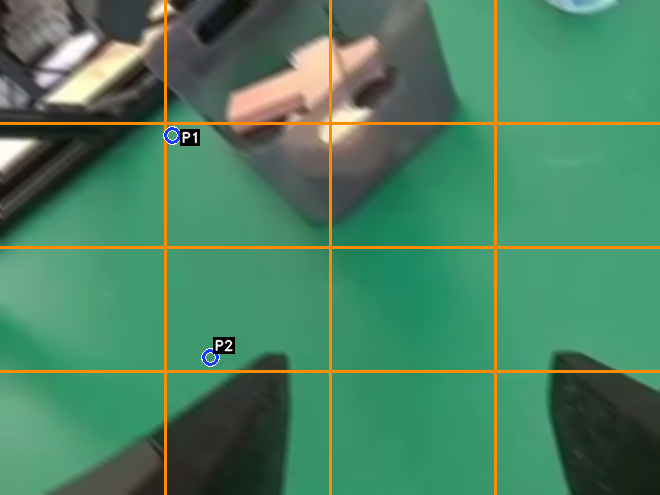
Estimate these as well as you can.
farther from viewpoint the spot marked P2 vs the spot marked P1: The spot marked P1
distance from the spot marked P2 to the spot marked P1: 23.6cm
